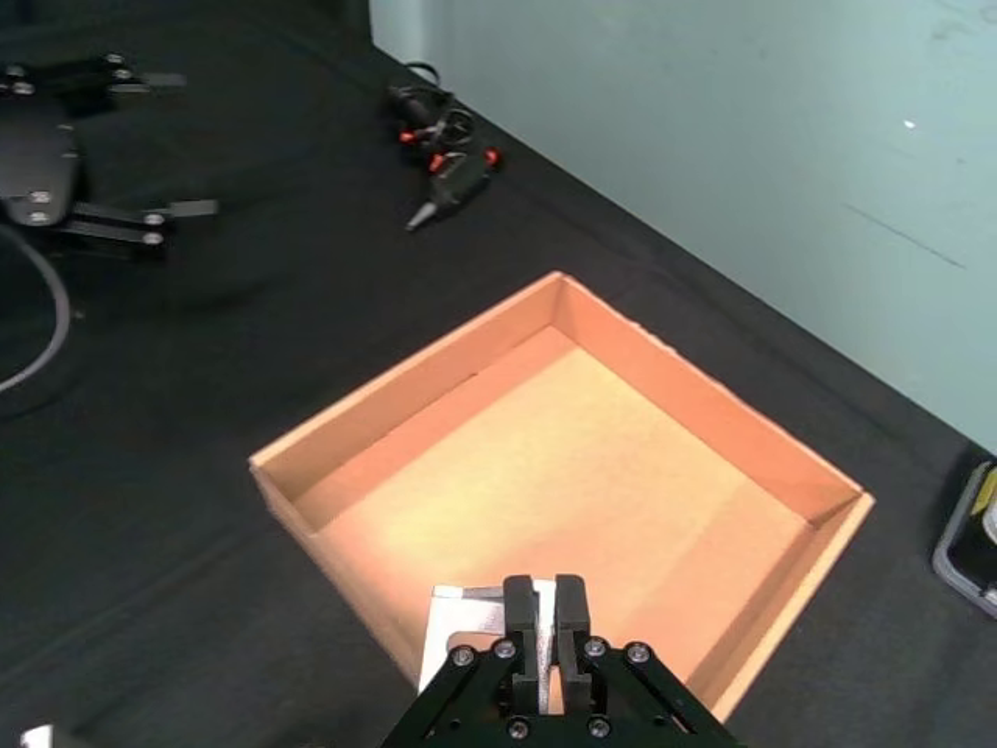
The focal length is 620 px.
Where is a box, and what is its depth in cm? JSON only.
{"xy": [546, 443], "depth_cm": 32.9}
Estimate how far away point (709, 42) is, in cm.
64.7
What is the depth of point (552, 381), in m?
0.36
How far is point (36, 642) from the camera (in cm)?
24.5
